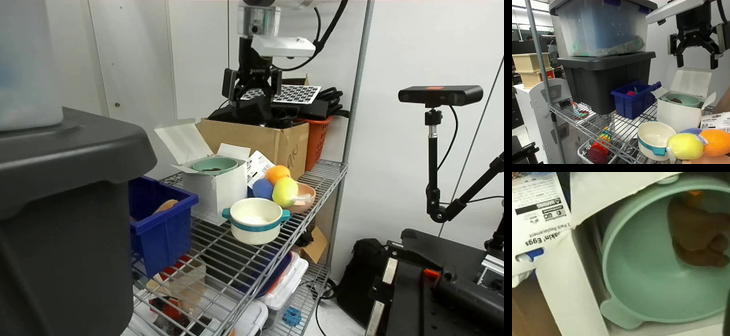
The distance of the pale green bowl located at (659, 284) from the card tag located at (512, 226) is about 13.4 cm.
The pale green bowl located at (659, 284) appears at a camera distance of 36.7 cm.
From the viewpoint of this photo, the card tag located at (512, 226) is 33.0 cm away.
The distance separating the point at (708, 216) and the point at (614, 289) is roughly 8.8 cm.
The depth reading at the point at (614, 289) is 33.1 cm.
